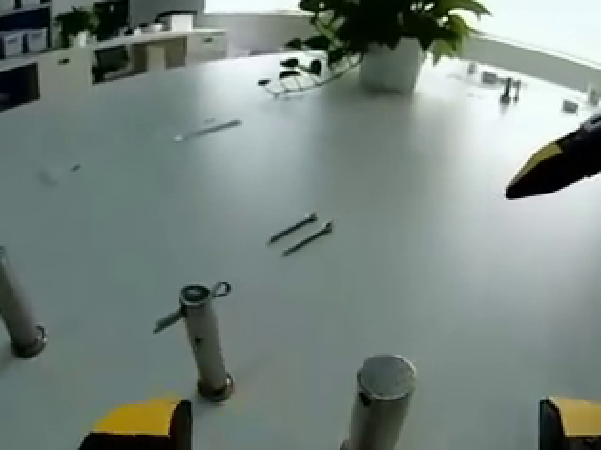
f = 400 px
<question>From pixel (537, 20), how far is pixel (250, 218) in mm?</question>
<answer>about 2392 millimeters</answer>
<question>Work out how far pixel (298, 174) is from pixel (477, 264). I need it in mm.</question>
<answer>about 209 millimeters</answer>
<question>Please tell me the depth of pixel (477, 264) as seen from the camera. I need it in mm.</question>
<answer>about 288 millimeters</answer>
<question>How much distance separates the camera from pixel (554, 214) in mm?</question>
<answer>about 366 millimeters</answer>
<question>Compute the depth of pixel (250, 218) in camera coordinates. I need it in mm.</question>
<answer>about 339 millimeters</answer>
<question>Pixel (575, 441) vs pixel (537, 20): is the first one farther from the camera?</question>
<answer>no</answer>
